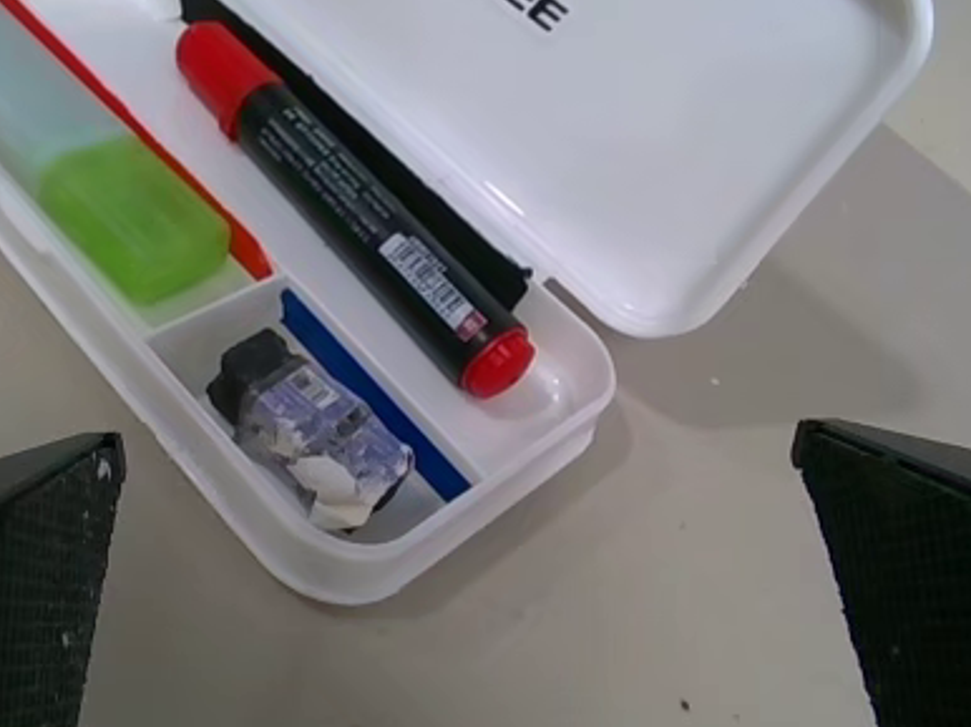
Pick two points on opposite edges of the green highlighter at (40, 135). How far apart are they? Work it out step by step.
Actual size ~ 2.7 cm
Edges: (8, 168), (86, 90)
Size in the image = sqrt((86 - 8)**2 + (168 - 90)**2) = 110 px
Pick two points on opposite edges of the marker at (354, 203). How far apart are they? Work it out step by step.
Actual size ~ 1.7 cm
Edges: (325, 232), (377, 181)
Size in the image = sqrt((377 - 325)**2 + (232 - 181)**2) = 73 px
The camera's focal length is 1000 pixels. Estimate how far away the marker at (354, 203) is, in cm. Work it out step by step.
Depth = focal length * actual size / size in the image = 1000 * 1.7 / 73 = 23.3 cm
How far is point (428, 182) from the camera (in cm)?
25.1
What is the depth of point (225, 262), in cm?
22.4
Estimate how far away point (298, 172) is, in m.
0.242
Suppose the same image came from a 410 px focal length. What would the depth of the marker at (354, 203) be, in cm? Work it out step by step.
Depth = focal length * actual size / size in the image = 410 * 1.7 / 73 = 9.5 cm
